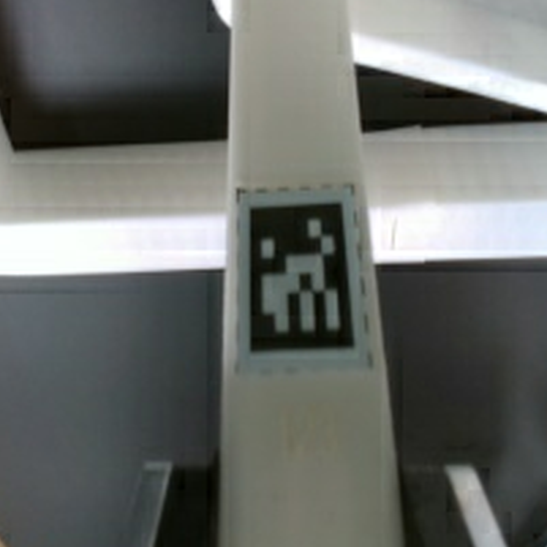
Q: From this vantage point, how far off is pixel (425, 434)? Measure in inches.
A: 12.8 inches
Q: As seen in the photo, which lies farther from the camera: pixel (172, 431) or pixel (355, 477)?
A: pixel (172, 431)
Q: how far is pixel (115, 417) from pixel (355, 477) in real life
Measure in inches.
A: 11.5 inches
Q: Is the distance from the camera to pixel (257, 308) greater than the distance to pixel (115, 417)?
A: no
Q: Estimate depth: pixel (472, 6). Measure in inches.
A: 7.0 inches
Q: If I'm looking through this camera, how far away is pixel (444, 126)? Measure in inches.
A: 8.1 inches
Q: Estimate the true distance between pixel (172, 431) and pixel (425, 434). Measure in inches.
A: 7.6 inches
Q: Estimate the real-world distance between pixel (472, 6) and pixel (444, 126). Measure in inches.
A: 1.4 inches
